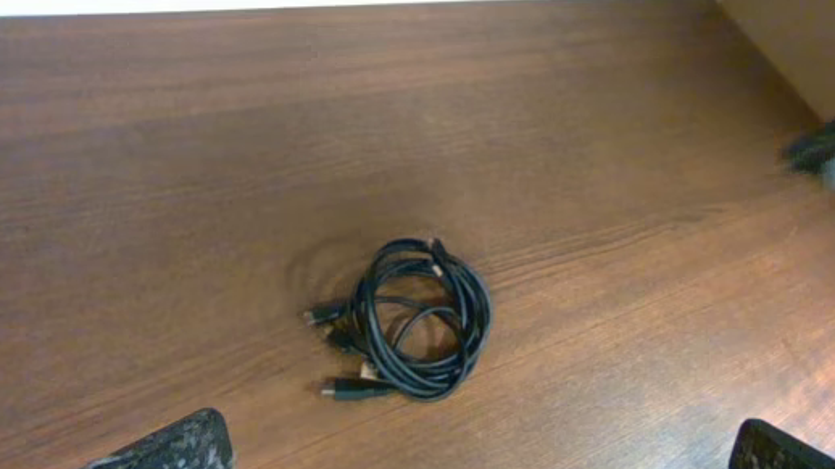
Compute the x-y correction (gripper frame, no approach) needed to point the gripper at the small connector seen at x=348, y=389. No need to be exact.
11 centimetres left, 20 centimetres down

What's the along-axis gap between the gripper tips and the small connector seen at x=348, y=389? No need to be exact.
26 centimetres

